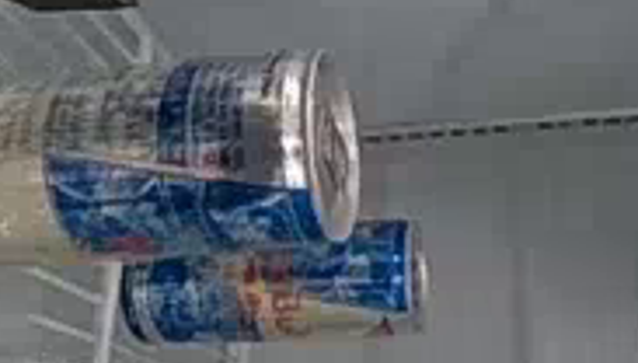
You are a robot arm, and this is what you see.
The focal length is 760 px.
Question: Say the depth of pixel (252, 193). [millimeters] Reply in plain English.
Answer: Estimated at 185 mm.

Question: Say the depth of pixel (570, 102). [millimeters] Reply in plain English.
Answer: Estimated at 450 mm.

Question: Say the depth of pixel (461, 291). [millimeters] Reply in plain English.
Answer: Estimated at 491 mm.

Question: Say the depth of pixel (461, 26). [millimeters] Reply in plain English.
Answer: Estimated at 385 mm.

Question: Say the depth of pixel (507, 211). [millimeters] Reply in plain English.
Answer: Estimated at 502 mm.

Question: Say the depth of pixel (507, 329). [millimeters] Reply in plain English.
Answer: Estimated at 475 mm.

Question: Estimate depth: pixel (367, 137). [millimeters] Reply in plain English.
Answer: Somewhere near 503 mm.

